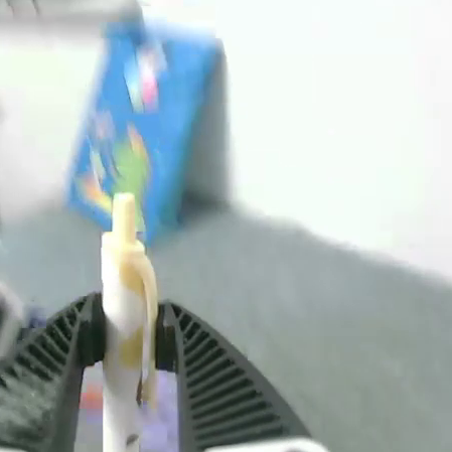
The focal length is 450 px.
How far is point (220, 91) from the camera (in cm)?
57.1
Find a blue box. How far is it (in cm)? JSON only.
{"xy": [146, 141], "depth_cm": 59.7}
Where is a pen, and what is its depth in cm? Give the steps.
Location: (124, 321)
Opposite edges: (105, 333), (154, 332)
Span in pixels = √((154 - 105)² + (333 - 332)²) = 49 px
Actual span ≈ 1.4 cm
Distance from the camera = focal length · actual span / span in pixels = 450 · 1.4 / 49 = 12.9 cm
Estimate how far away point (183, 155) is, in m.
0.570
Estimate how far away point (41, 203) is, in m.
1.052
